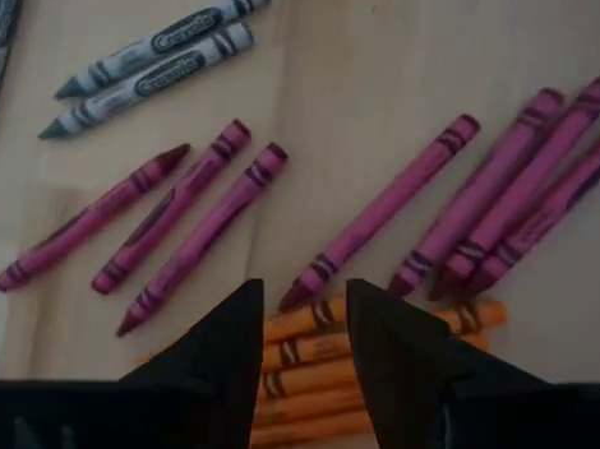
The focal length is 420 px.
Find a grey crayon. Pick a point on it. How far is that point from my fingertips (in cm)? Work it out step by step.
Where the fingertips would meet: pixel (312, 300), depth ≈ 11.0 cm
Grey crayon: pixel (230, 40), depth ≈ 15.0 cm
Forward = object depth - fingertip depth = 15.0 - 11.0 = 4.0 cm
Right of the fingertips ≈ -2.6 cm
Down from the fingertips ≈ -8.8 cm
Distance = √(forward² + right² + down²) = √(4.0² + (-2.6)² + (-8.8)²) = 10.0 cm
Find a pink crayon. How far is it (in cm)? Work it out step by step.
Location: (452, 140)
Edges: (283, 310), (473, 118)
Apparent size = √((473 - 283)² + (310 - 118)²) = 270 px
Real size ≈ 9.3 cm
Depth = focal length × real size / apparent size = 420 × 9.3 / 270 = 14.5 cm
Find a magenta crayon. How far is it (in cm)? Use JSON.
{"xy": [44, 255], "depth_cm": 15.5}
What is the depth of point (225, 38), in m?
0.150
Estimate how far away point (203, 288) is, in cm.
15.3
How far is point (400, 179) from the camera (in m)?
0.144
